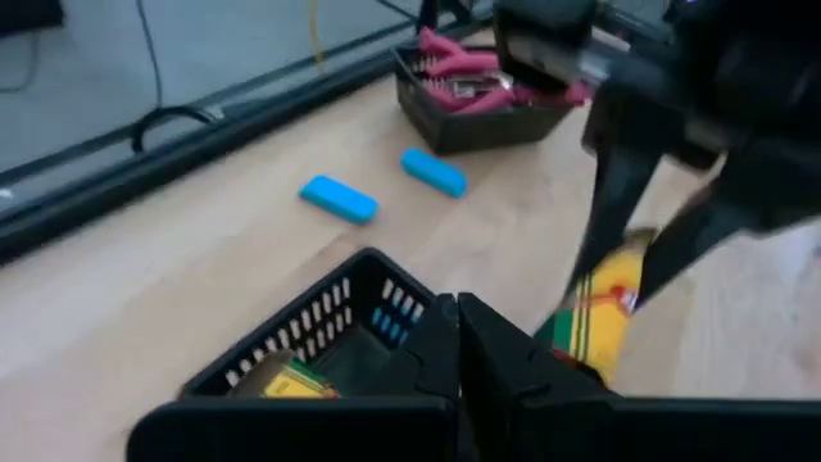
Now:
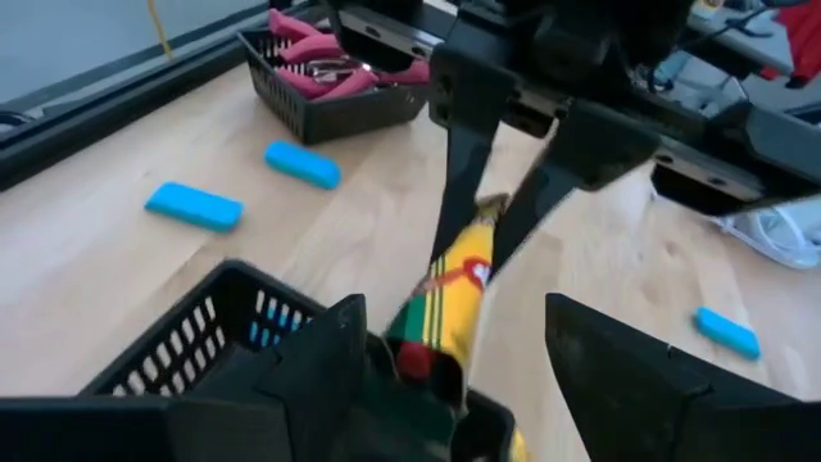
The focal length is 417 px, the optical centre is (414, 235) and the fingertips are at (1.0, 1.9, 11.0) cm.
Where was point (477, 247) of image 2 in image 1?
[626, 275]
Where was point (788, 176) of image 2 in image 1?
out of view
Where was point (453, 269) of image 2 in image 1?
[600, 292]
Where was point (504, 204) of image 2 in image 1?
[653, 237]
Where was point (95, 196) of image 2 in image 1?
[261, 182]
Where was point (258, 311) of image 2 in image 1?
[384, 297]
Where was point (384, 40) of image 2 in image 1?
[548, 71]
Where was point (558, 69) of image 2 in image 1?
[739, 108]
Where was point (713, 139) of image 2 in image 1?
out of view
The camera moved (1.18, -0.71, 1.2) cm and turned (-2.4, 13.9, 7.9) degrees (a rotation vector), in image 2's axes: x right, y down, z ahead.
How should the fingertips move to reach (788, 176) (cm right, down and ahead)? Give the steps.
In image 1: out of view, so can't triangulate
Estimated depth ≈ 13.5 cm
Right of the camera ≈ 12.3 cm
Down from the camera ≈ -1.9 cm
Offset = (right, down, depth) − fingertips = (12.3, -1.9, 13.5) − (1.0, 1.9, 11.0) = (11.3, -3.8, 2.5) cm
Between the fingers? no
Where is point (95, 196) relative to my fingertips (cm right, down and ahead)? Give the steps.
In image 1: (261, 182)
Lens distortion: small, but the shift is too small to rely on once the turn is undone
Estimated depth ≈ 25.8 cm
Right of the camera ≈ -20.0 cm
Down from the camera ≈ -2.4 cm
Offset = (right, down, depth) − fingertips = (-20.0, -2.4, 25.8) − (1.0, 1.9, 11.0) = (-21.0, -4.3, 14.8) cm
Between the fingers? no
